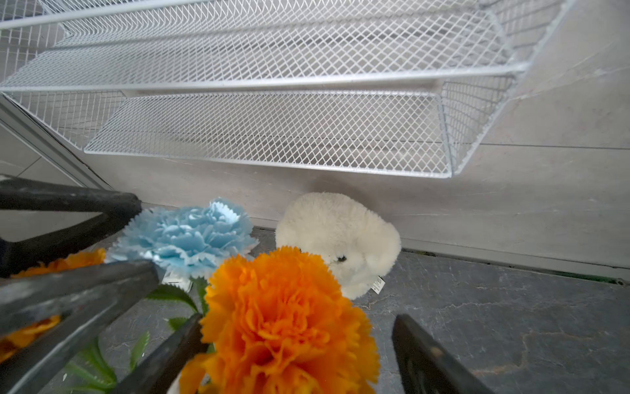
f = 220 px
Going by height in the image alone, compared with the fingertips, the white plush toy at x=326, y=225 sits higher.
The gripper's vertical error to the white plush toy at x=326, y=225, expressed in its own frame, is 5 cm down.
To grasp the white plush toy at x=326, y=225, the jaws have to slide right.
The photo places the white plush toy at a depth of 25 cm.
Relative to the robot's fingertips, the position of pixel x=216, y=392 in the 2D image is lower.
